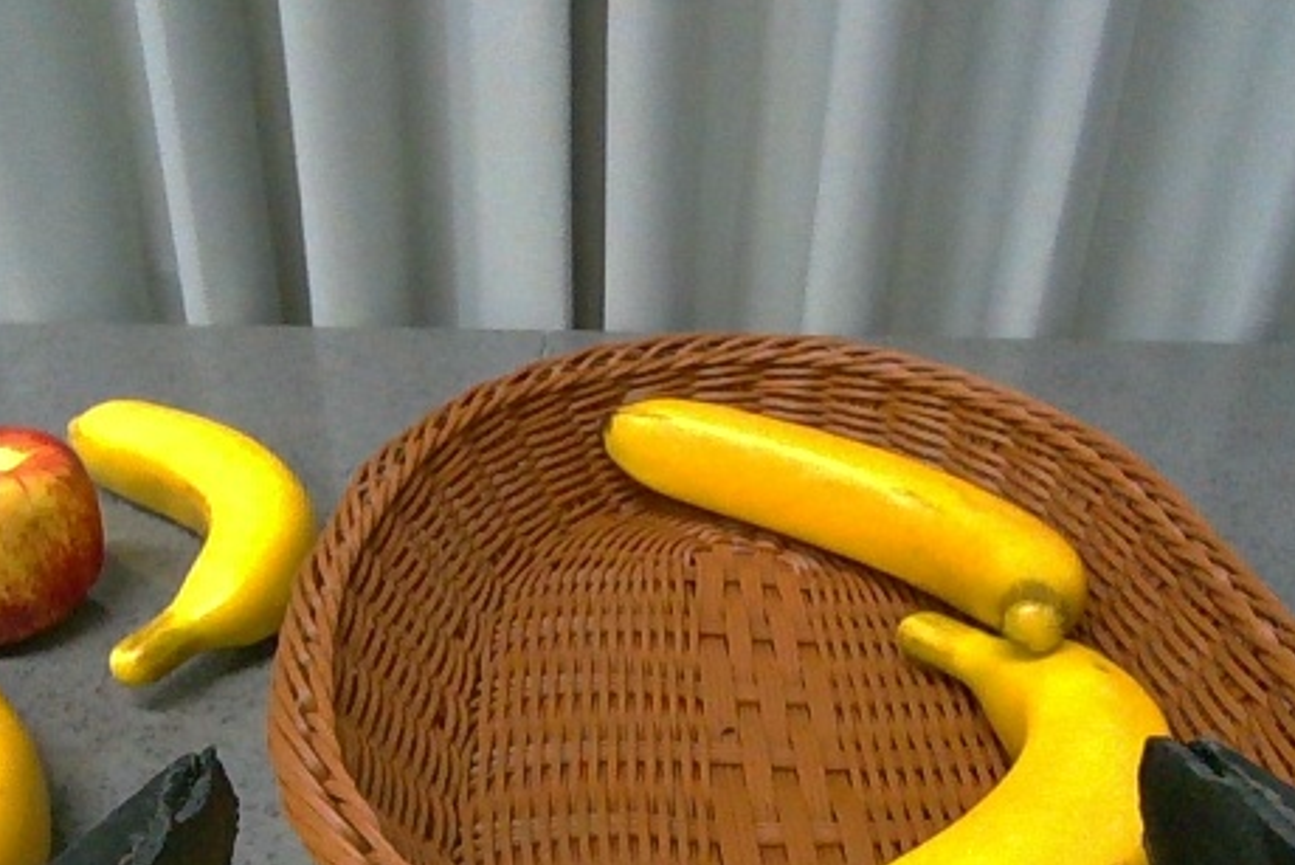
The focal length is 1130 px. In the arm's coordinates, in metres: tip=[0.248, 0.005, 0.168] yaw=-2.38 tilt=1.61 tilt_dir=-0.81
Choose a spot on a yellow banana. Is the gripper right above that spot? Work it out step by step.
Yellow banana: at (857, 500)
Going straight down, the gripper lands: below the image
Offset right in the image ≈ 0.089 m
Offset up in the image ≈ 0.260 m
Image right, in the arm's axes = (cos(yaw), sin(yaw)) = (cos(-2.38), sin(-2.38)) = (-0.724, -0.690)
Image up, in the arm's axes = (-sin(yaw), cos(yaw)) = (0.690, -0.724)
Move = offset right × image right + offset up × image up = 0.089 × (-0.724, -0.690) + 0.260 × (0.690, -0.724) = (0.115, -0.250) m
New position = tip + move = (0.248, 0.005) + (0.115, -0.250) = (0.363, -0.245) m
Distance to move = √(0.115² + (-0.250)²) = 0.275 m
Lined up (within 0.02 m)? 0.275 ≥ 0.02, so no
